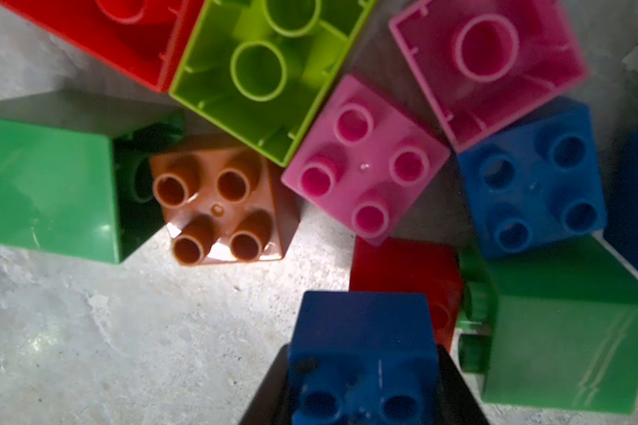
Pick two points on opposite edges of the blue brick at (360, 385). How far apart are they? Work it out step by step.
Physical size ≈ 3.1 cm
Opposite edges: (289, 384), (435, 387)
Size in pixels = √((435 - 289)² + (387 - 384)²) = 146 px
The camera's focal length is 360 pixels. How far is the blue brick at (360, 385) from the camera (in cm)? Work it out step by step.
Distance from the camera = focal length × physical size / size in pixels = 360 × 3.1 / 146 = 7.6 cm
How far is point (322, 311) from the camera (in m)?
0.086
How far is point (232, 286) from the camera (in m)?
0.129
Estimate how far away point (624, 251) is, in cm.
9.8
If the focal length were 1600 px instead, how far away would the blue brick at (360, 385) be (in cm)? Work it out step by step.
Distance from the camera = focal length × physical size / size in pixels = 1600 × 3.1 / 146 = 34.0 cm
